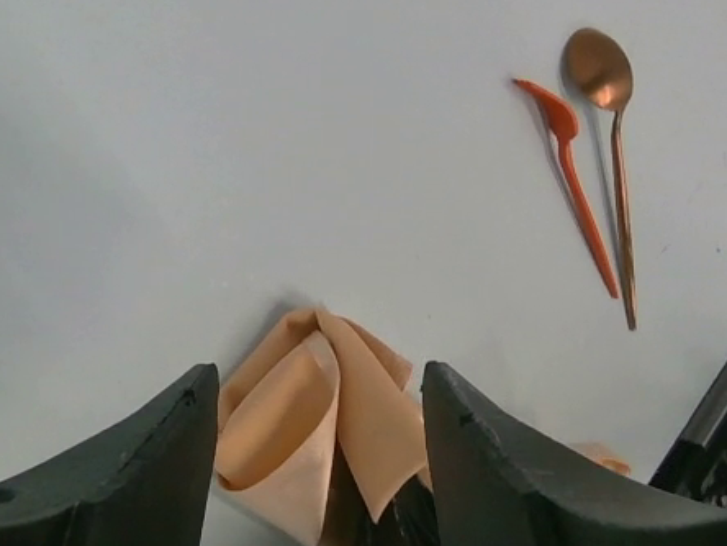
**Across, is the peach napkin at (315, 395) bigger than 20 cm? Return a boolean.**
False

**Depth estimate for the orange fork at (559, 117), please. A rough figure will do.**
Roughly 35 cm

